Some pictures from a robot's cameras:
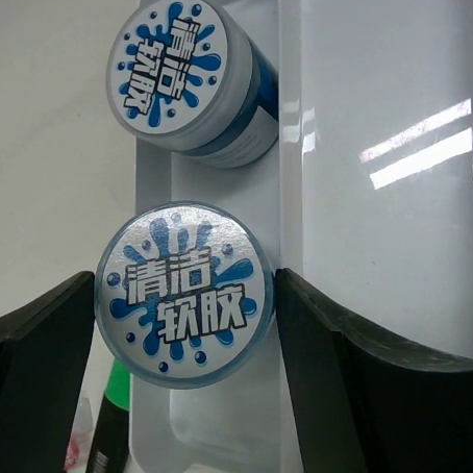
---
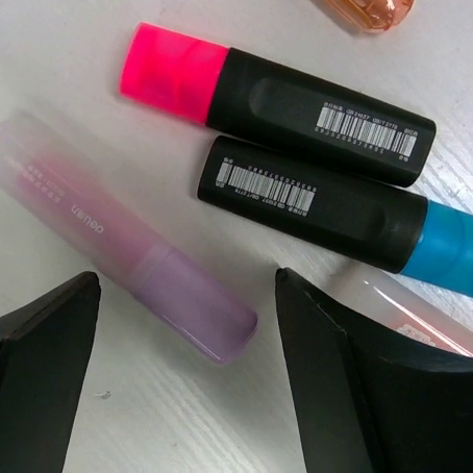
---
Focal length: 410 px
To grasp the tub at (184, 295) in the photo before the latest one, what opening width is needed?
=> About 5.8 centimetres.
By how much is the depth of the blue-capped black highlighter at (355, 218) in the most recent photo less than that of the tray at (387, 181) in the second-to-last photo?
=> 6.4 centimetres.
